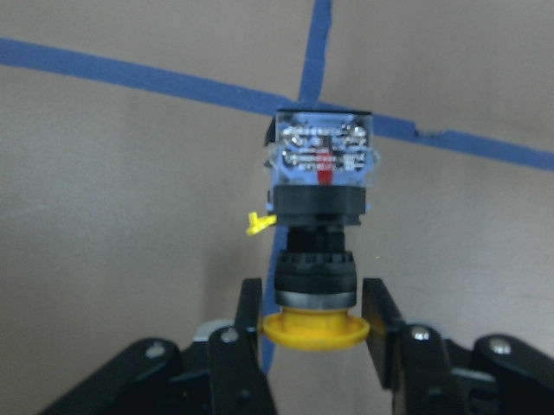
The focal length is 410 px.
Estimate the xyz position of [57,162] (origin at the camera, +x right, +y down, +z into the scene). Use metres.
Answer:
(-0.096, -0.018, 0.172)

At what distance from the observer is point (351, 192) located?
0.425 feet

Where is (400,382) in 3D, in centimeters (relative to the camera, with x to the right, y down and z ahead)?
(2.9, 4.4, 10.0)

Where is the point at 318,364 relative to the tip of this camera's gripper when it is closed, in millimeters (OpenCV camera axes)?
(5, 40, 41)

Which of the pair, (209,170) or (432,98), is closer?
(209,170)

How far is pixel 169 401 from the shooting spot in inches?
3.96

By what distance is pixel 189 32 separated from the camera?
0.587 feet

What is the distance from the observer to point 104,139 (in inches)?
6.88

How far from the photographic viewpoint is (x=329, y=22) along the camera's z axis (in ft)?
0.631

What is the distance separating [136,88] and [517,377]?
0.560ft

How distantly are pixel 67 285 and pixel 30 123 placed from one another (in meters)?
0.071

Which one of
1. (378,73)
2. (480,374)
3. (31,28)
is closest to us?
(480,374)

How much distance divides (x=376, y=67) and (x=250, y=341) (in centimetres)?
14.5

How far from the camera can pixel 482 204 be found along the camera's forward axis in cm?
21.4

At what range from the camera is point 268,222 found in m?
0.134

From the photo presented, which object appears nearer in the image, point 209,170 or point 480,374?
point 480,374

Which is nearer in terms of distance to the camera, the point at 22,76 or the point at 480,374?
the point at 480,374

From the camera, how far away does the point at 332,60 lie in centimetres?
19.4

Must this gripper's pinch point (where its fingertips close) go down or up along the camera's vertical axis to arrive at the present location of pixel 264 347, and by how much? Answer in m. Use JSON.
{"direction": "down", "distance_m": 0.030}

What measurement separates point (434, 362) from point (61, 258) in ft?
0.501

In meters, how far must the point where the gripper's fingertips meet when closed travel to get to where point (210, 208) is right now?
0.063

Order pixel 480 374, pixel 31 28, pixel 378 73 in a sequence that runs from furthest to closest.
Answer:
pixel 378 73, pixel 31 28, pixel 480 374

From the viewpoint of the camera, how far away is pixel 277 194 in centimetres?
12.9

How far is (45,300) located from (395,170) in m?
0.171

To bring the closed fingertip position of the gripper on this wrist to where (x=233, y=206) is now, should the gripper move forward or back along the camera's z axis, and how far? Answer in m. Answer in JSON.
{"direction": "forward", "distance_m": 0.027}

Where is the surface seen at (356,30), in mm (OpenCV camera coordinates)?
(35, -85, 195)

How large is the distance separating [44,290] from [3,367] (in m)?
0.036
